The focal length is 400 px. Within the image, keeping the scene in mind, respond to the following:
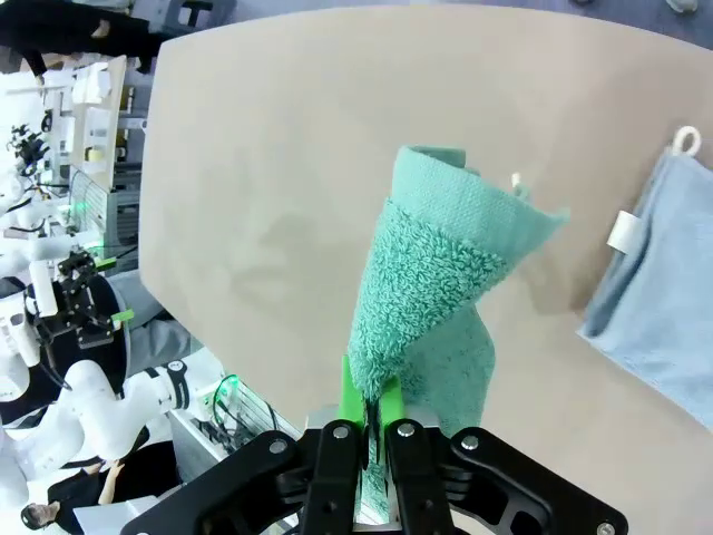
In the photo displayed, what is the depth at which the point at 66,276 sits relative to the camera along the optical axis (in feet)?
1.677

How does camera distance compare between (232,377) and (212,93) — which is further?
(232,377)

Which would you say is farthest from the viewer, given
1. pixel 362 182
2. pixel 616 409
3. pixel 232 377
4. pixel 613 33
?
pixel 232 377

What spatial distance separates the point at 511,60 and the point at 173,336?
4.724 feet

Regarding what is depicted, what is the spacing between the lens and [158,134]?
775mm

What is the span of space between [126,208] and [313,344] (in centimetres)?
156.6

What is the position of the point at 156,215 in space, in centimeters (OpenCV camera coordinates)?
(-44.8, -13.1, 81.8)

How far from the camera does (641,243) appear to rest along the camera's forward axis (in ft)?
0.827

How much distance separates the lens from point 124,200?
1.625 meters

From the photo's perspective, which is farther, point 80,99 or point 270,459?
point 80,99

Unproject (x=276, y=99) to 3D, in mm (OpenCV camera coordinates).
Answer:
(-112, -243, 518)

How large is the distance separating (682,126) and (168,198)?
847 mm

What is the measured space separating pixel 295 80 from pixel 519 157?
31.7 centimetres

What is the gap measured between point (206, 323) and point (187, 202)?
23.4 cm

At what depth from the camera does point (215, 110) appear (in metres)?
0.619

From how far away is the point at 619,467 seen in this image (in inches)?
11.81

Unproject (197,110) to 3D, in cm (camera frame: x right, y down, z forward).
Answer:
(-29.2, -29.9, 65.7)

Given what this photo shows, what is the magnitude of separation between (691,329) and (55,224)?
290.6 cm

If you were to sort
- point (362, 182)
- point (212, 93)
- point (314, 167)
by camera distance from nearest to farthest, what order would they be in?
point (362, 182)
point (314, 167)
point (212, 93)

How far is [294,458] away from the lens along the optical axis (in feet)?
0.306

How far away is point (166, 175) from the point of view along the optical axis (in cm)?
76.6

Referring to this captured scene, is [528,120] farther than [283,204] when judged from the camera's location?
No

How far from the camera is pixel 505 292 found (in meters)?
0.361
